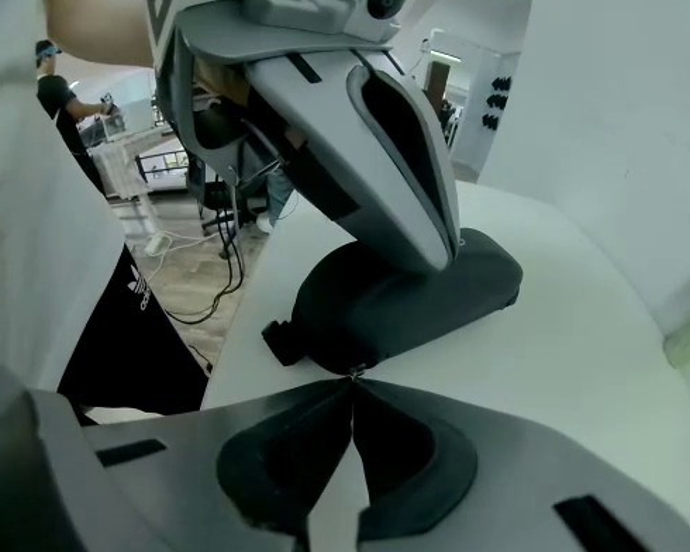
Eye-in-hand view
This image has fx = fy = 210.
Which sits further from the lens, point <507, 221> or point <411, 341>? Point <507, 221> sits farther back.
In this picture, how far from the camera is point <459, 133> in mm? I'd estimate 3520 mm.
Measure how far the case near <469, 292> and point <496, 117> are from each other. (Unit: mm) About 4778 mm apart.
